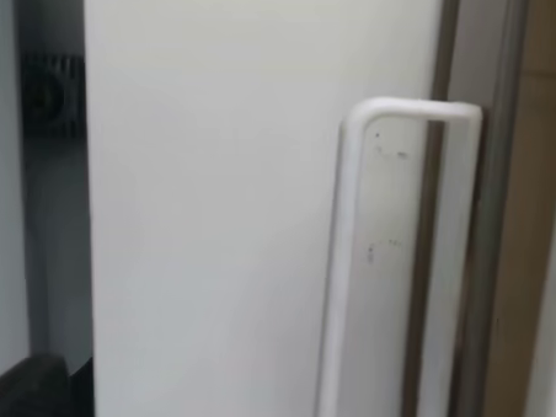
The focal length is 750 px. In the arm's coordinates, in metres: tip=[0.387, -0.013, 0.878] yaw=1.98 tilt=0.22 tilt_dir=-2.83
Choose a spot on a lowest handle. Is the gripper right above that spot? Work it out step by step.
Lowest handle: at (391, 279)
Spot straight below the gripper: (325, 189)
Gap right in the image ≈ 0.025 m
Gap up in the image ≈ -0.033 m
Image right, in the arm's axes = (cos(yaw), sin(yaw)) = (cos(1.98), sin(1.98)) = (-0.398, 0.917)
Image up, in the arm's axes = (-sin(yaw), cos(yaw)) = (-0.917, -0.398)
Move = gap right × image right + gap up × image up = 0.025 × (-0.398, 0.917) + (-0.033) × (-0.917, -0.398) = (0.020, 0.036) m
Target = tip + move = (0.387, -0.013) + (0.020, 0.036) = (0.407, 0.023) m
Distance to move = √(0.020² + 0.036²) = 0.041 m
Lined up (within 0.02 m)? 0.041 ≥ 0.02, so no
